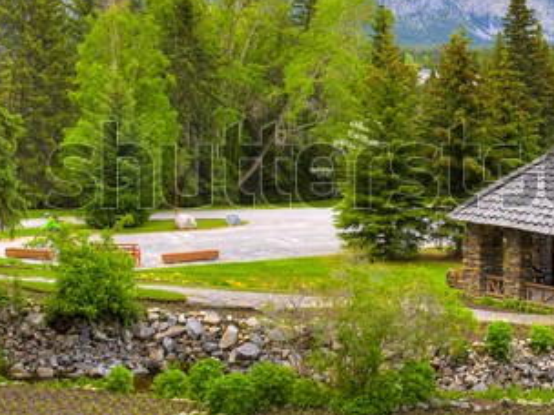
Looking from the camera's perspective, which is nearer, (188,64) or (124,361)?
(124,361)

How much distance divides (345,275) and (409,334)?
1554mm

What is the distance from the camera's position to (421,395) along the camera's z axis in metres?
18.8

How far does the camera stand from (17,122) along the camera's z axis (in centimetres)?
3390

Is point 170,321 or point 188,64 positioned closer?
point 170,321

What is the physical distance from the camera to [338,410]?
18275 millimetres

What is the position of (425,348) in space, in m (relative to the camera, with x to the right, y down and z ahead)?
(2.76, 2.63, 19.22)

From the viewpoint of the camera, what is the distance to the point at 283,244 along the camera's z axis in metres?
41.8

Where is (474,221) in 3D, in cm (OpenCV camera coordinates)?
(563, 39, 2927)

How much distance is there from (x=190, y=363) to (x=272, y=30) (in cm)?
3862

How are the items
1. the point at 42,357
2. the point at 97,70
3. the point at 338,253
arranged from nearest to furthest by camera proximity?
the point at 42,357, the point at 338,253, the point at 97,70

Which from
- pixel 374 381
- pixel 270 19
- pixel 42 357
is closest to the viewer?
pixel 374 381

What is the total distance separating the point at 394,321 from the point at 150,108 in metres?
37.6

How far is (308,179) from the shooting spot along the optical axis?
213 ft

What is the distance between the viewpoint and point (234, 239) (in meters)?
43.6

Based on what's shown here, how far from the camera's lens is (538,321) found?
26.7m

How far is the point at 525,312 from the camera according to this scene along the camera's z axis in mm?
28101

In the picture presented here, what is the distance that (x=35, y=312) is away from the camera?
27.2 m

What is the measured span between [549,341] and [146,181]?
27.9 meters

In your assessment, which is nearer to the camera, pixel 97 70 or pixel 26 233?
pixel 26 233

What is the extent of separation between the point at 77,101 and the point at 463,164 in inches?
933

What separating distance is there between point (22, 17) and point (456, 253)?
3391 cm

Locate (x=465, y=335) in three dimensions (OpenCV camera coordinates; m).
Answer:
(4.55, 3.10, 24.85)
